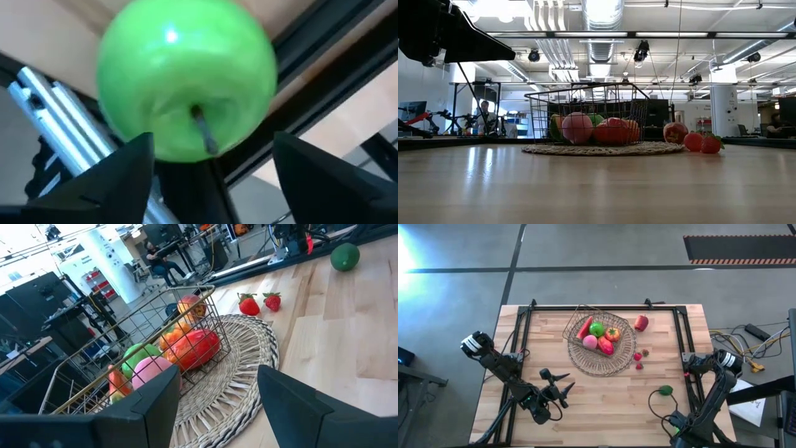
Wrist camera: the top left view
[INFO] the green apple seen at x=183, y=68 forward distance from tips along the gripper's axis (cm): 2
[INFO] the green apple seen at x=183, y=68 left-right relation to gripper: left
